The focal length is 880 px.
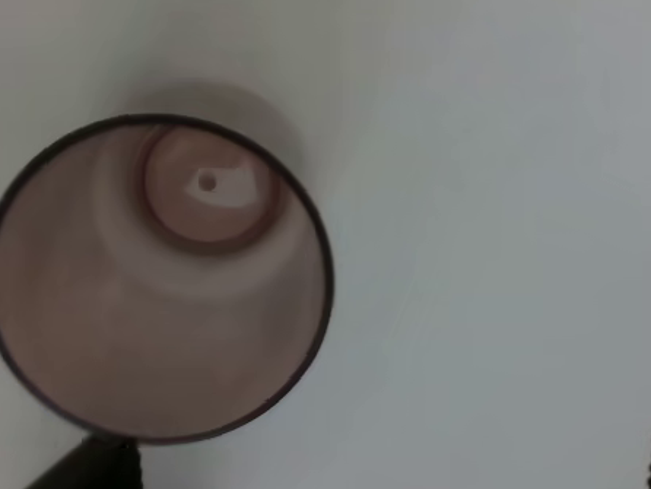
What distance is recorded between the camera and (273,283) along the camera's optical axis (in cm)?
26.4

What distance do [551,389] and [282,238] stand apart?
0.346 ft

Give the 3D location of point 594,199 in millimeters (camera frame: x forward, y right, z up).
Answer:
(276, 85, 14)

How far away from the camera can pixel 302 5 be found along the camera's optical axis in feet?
0.837

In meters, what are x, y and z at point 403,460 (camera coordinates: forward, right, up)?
(0.304, 0.027, -0.074)

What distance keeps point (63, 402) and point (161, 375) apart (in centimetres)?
3.1

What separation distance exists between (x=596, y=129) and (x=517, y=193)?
3.1 cm

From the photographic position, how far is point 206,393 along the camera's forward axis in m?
0.205

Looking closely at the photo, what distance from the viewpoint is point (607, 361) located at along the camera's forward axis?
0.295m

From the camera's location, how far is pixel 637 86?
26.5 cm

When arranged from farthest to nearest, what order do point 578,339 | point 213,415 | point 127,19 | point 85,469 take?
1. point 578,339
2. point 127,19
3. point 213,415
4. point 85,469

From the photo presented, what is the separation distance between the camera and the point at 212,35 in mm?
257

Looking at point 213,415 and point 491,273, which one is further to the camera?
point 491,273

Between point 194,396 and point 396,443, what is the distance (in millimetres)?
116

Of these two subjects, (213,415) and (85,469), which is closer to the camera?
(85,469)

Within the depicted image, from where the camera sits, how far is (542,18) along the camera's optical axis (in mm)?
258

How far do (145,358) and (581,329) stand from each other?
14.8 centimetres

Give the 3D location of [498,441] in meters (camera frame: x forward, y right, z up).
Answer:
(0.303, 0.060, -0.068)

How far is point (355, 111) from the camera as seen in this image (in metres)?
0.265

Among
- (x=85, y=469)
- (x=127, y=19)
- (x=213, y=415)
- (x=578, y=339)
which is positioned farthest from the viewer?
(x=578, y=339)

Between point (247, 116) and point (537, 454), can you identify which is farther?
point (537, 454)

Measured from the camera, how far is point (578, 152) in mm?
271

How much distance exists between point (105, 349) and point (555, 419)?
0.162 m
